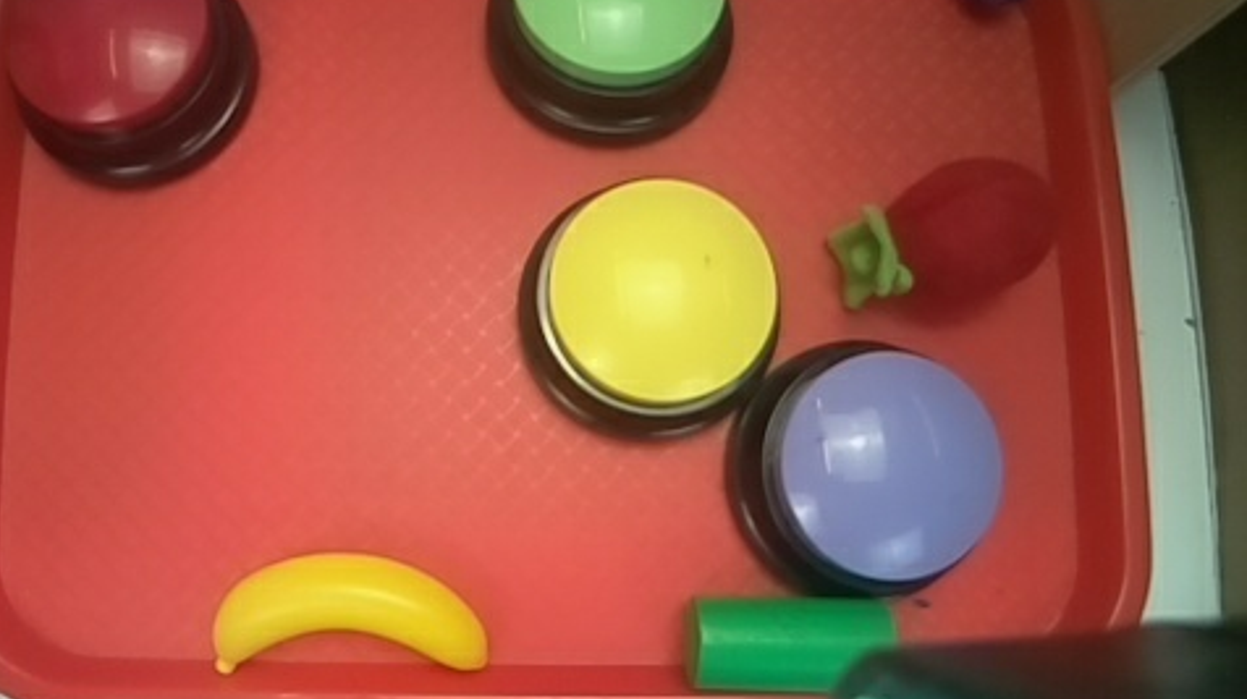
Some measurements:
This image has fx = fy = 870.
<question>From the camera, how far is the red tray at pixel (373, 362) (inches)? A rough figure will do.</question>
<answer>Around 12 inches.</answer>
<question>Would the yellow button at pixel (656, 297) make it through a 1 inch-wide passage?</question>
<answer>No.</answer>
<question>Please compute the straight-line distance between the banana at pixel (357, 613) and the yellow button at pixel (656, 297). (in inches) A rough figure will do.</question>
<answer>Around 5 inches.</answer>
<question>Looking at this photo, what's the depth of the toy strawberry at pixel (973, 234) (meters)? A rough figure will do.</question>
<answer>Around 0.27 meters.</answer>
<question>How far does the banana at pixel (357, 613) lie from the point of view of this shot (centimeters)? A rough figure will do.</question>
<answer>Around 26 centimeters.</answer>
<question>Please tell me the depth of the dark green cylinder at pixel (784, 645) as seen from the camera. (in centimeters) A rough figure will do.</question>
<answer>Around 26 centimeters.</answer>
